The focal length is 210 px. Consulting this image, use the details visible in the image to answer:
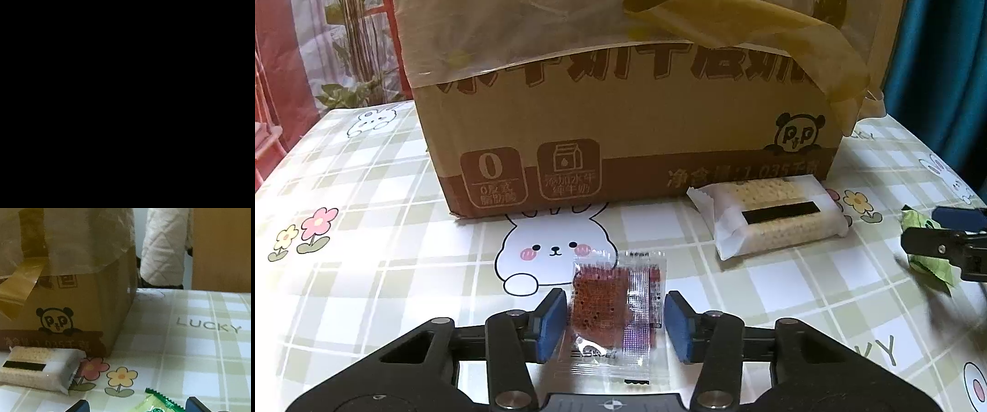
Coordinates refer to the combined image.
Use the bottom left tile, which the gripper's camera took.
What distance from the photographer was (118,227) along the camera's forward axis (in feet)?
0.81

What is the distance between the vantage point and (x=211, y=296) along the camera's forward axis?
14.98 inches

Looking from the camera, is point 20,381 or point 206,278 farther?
point 206,278

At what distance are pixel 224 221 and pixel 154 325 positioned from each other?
1.137ft

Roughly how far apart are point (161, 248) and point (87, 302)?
0.58 metres

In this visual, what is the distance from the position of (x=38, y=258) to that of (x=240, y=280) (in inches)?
18.33

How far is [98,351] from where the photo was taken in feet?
0.79

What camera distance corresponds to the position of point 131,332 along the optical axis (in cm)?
28.8

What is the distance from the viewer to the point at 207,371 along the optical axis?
0.20 m

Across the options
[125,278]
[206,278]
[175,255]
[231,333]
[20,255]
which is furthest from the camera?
[175,255]

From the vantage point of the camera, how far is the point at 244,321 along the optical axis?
0.956ft

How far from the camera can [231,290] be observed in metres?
0.51

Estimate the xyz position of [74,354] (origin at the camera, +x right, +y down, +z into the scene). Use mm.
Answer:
(-56, 47, 228)

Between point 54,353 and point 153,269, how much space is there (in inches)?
24.28

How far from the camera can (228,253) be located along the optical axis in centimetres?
47.8

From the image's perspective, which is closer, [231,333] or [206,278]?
[231,333]

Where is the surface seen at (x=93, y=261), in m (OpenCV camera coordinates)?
(-0.029, -0.046, 0.194)
